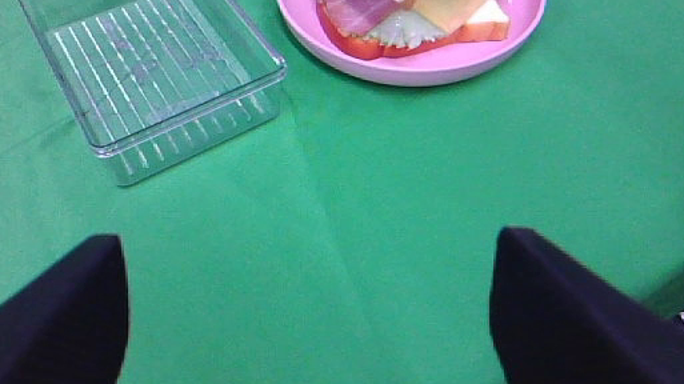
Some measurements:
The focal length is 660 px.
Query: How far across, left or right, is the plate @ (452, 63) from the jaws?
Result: right 114 mm
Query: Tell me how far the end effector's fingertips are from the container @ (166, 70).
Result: 396 mm
